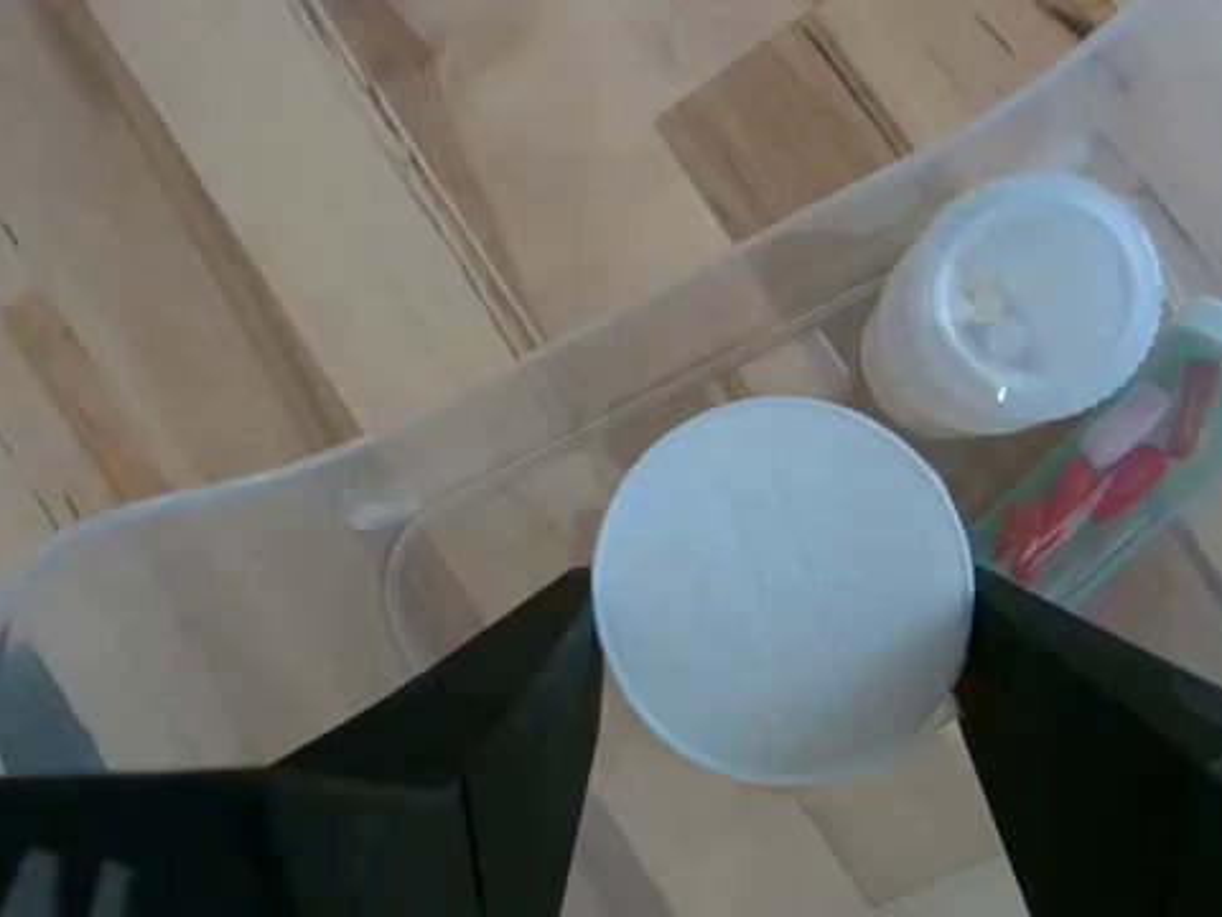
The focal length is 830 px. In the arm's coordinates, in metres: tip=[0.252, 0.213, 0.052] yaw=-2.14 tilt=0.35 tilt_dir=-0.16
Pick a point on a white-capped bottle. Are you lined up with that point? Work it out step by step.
White-capped bottle: pixel (785, 620)
Going straight down, the gripper lands at: (789, 597)
Error right in the image ≈ 0.000 m
Error up in the image ≈ 0.000 m
Image right, in the arm's axes = (cos(yaw), sin(yaw)) = (cos(-2.14), sin(-2.14)) = (-0.539, -0.842)
Image up, in the arm's axes = (-sin(yaw), cos(yaw)) = (0.842, -0.539)
Move = error right * image right + error up * image up = 0.000 * (-0.539, -0.842) + 0.000 * (0.842, -0.539) = (0.000, 0.000) m
Goal = tip + move = (0.252, 0.213) + (0.000, 0.000) = (0.252, 0.213) m
Length of the move = sqrt(0.000^2 + 0.000^2) = 0.000 m
Lined up (within 0.02 m)? 0.000 < 0.02, so yes
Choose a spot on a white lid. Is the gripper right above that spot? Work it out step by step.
White lid: pixel (1019, 304)
Going straight down, the gripper lands at: (789, 597)
Error right in the image ≈ 0.028 m
Error up in the image ≈ 0.038 m
Image right, in the arm's axes = (cos(yaw), sin(yaw)) = (cos(-2.14), sin(-2.14)) = (-0.539, -0.842)
Image up, in the arm's axes = (-sin(yaw), cos(yaw)) = (0.842, -0.539)
Move = error right * image right + error up * image up = 0.028 * (-0.539, -0.842) + 0.038 * (0.842, -0.539) = (0.017, -0.044) m
Goal = tip + move = (0.252, 0.213) + (0.017, -0.044) = (0.269, 0.169) m
Length of the move = sqrt(0.017^2 + (-0.044)^2) = 0.047 m
Lined up (within 0.02 m)? 0.047 >= 0.02, so no
